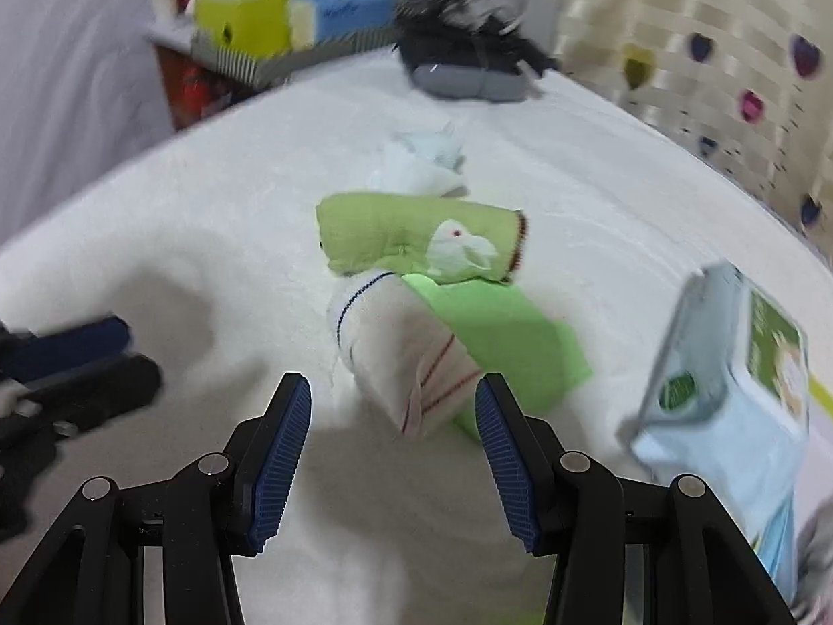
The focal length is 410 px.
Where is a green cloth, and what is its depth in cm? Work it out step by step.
Pixel: (445, 240)
Endpoints: (319, 229), (519, 247)
Size in the image = sqrt((519 - 319)**2 + (247 - 229)**2) = 201 px
Physical size ~ 10.5 cm
Depth = focal length * physical size / size in the image = 410 * 10.5 / 201 = 21.4 cm
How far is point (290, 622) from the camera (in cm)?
12.5
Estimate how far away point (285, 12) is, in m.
0.451
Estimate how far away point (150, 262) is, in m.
0.246
